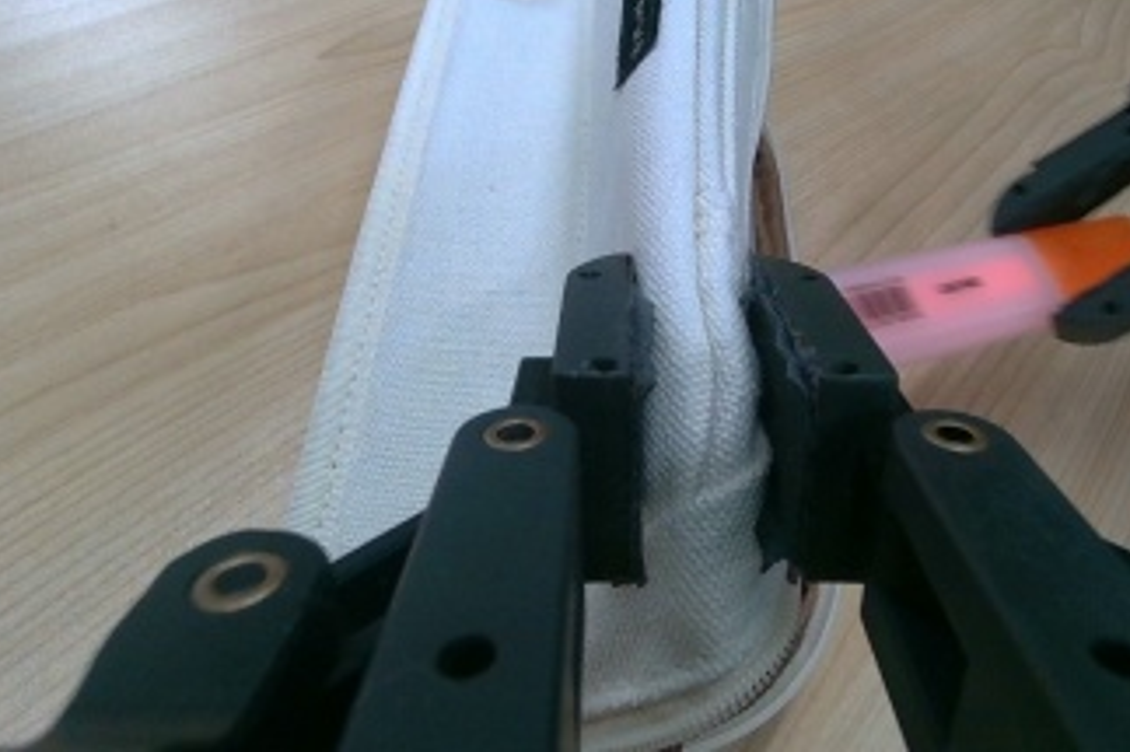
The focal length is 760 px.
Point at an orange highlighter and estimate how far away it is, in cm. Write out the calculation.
Pixel: (939, 302)
Edges: (986, 243), (1004, 336)
Size in pixels = √((1004 − 986)² + (336 − 243)²) = 95 px
Actual size ≈ 2.3 cm
Depth = focal length × actual size ÷ size in pixels = 760 × 2.3 ÷ 95 = 18.4 cm
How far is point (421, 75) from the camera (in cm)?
23.0
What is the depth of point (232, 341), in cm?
18.4
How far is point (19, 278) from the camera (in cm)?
18.1
